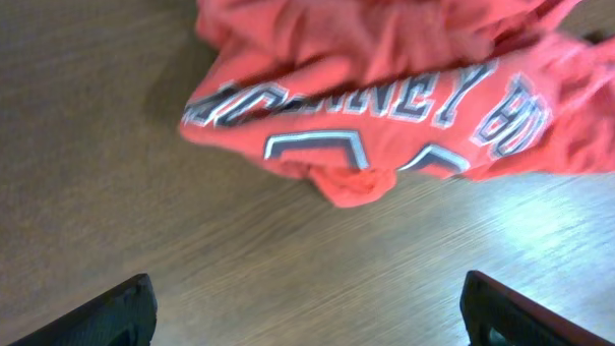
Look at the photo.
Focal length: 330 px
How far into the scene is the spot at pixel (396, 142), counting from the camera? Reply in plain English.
Estimated at 19.4 cm.
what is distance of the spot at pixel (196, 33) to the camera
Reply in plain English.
It's roughly 24.9 cm from the lens.
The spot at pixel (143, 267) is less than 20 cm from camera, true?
no
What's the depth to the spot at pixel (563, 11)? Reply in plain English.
Roughly 27.0 cm from the viewpoint.
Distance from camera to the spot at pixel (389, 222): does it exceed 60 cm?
no
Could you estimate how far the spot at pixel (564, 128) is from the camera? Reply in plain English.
The spot at pixel (564, 128) sits about 26.5 cm away.
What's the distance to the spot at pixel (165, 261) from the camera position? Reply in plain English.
Maybe 24.6 cm.
